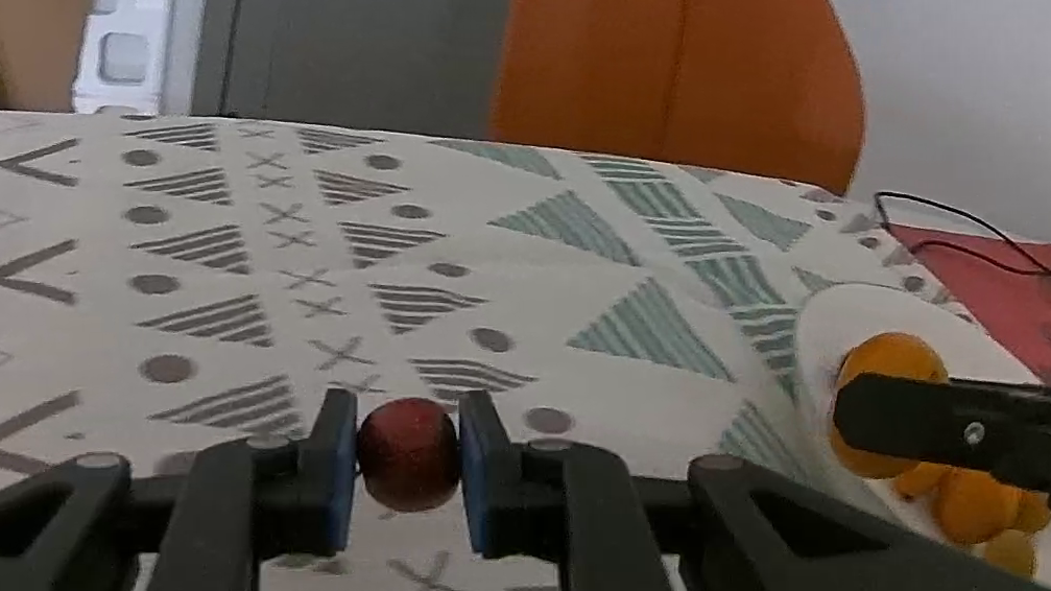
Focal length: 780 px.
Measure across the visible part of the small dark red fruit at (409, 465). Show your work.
Real span: about 2.0 cm
Edges: (406, 398), (411, 510)
Span in pixels = sqrt((411 - 406)^2 + (510 - 398)^2) = 112 px
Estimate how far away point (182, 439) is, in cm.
22.7
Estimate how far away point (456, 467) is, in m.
0.13
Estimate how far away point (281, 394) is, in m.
0.25
